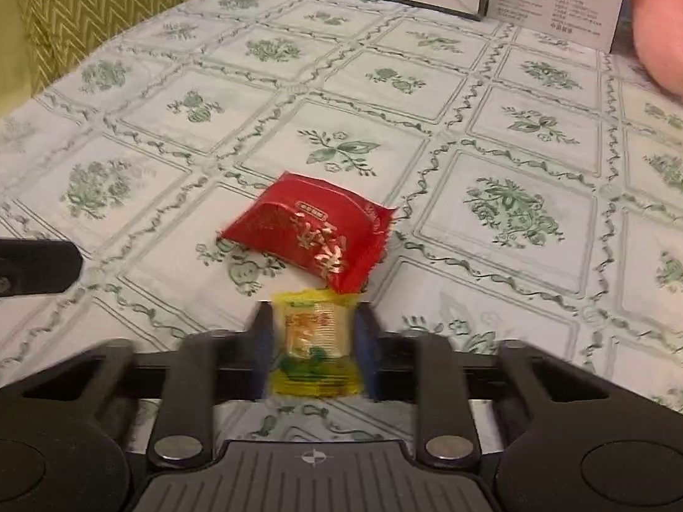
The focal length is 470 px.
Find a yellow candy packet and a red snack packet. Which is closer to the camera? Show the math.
Yellow candy packet: at (315, 366), depth: about 13.4 cm
Red snack packet: at (319, 225), depth: about 17.4 cm
Depths: 13.4 < 17.4
Closer to the camera: yellow candy packet
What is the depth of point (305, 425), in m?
0.14
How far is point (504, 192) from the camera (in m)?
0.22
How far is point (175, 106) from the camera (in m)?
0.29
